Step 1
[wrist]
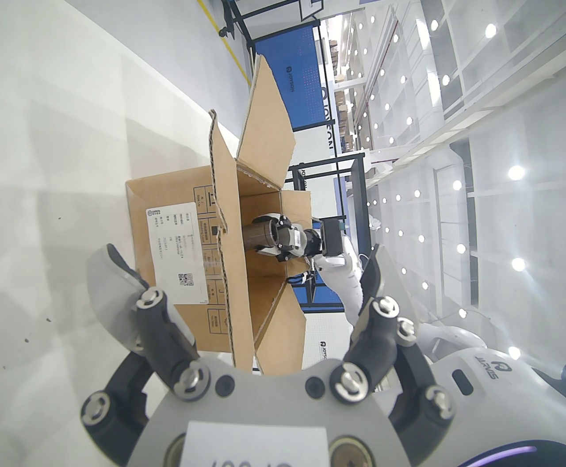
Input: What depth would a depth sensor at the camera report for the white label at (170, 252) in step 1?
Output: Its depth is about 26.8 centimetres.
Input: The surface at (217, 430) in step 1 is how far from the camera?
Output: Around 4.7 centimetres.
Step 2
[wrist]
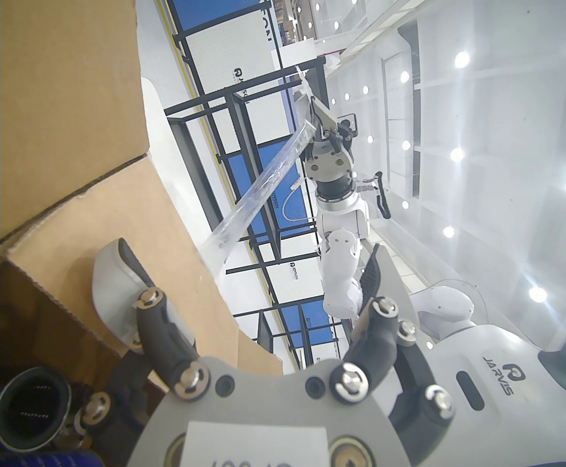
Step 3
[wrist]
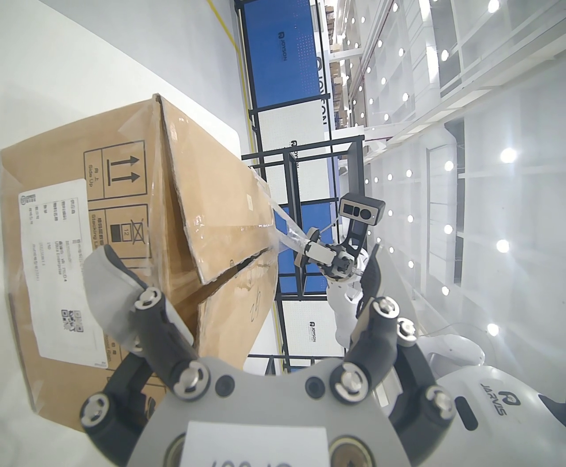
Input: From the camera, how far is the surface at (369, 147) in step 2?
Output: It's about 505.4 centimetres away.
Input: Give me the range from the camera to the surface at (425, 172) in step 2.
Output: The surface at (425, 172) in step 2 sits about 414.4 centimetres away.
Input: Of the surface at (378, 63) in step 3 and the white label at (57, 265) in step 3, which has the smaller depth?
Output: Pretty sure it's the white label at (57, 265) in step 3.
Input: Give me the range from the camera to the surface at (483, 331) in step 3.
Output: 358.7 centimetres, roughly.
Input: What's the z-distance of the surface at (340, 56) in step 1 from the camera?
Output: Estimated at 448.0 centimetres.
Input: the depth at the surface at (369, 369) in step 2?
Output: Roughly 6.0 centimetres from the viewpoint.
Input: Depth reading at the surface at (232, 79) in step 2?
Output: That's 246.0 centimetres.
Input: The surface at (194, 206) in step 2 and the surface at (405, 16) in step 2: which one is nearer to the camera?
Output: It looks like the surface at (194, 206) in step 2 is nearer.
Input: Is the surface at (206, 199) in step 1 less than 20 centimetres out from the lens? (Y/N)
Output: N.
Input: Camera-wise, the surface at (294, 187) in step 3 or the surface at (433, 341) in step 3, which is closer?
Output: The surface at (433, 341) in step 3 sits closer.
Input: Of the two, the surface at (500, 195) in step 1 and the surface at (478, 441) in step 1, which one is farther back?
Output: The surface at (500, 195) in step 1 is further away.
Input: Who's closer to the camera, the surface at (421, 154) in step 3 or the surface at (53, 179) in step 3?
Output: Pretty sure it's the surface at (53, 179) in step 3.
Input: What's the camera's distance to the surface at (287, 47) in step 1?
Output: The depth is 305.0 centimetres.
